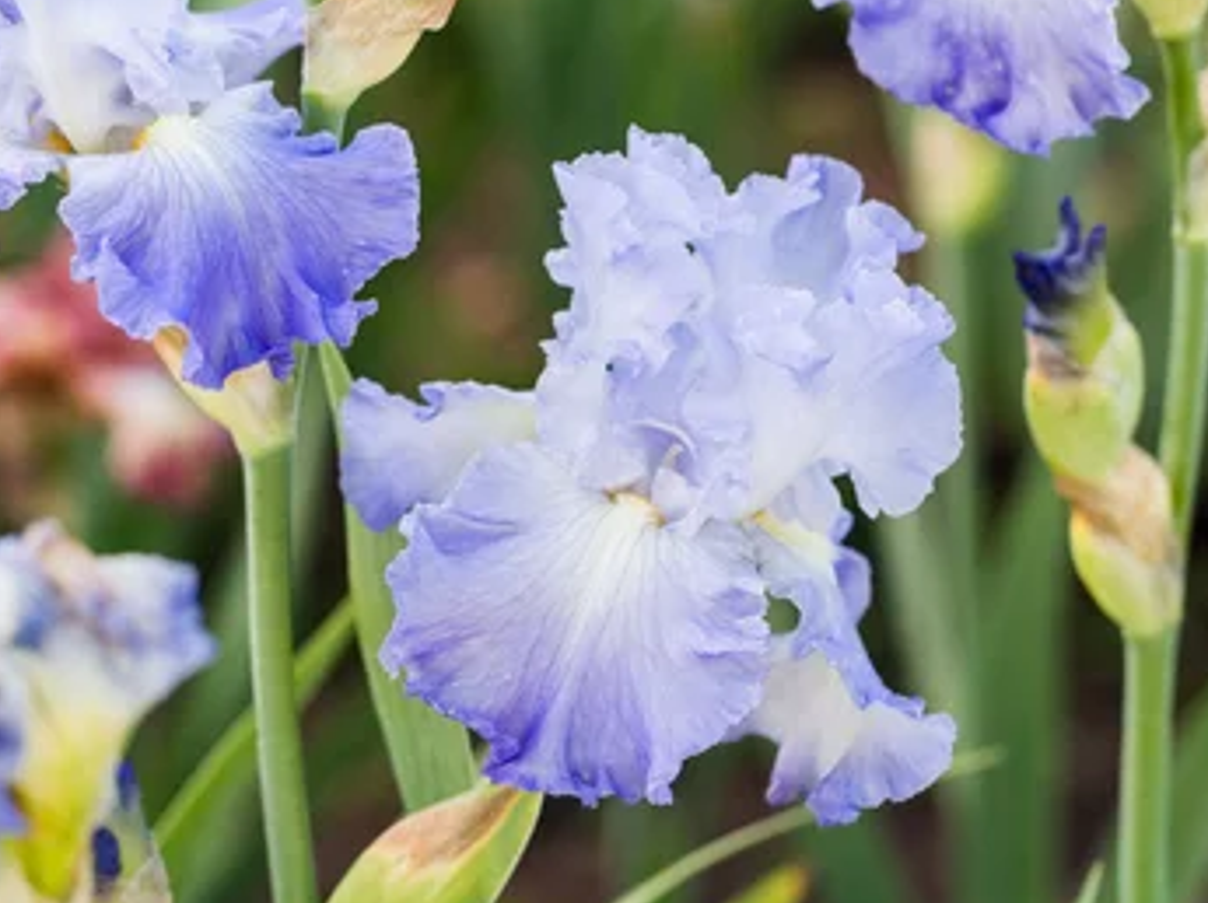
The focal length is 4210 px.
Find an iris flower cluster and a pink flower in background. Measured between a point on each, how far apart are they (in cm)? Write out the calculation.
Iris flower cluster: at (674, 495), depth ≈ 80.1 cm
Pink flower in background: at (26, 390), depth ≈ 152.6 cm
Difference across the image ≈ 24.9 cm
Depth difference = 152.6 − 80.1 = 72.5 cm
Distance = √(difference across the image² + depth difference²) = √(24.9² + 72.5²) = 76.7 cm
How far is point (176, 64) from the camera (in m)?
0.815
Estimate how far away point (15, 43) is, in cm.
81.8
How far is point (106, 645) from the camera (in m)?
0.733
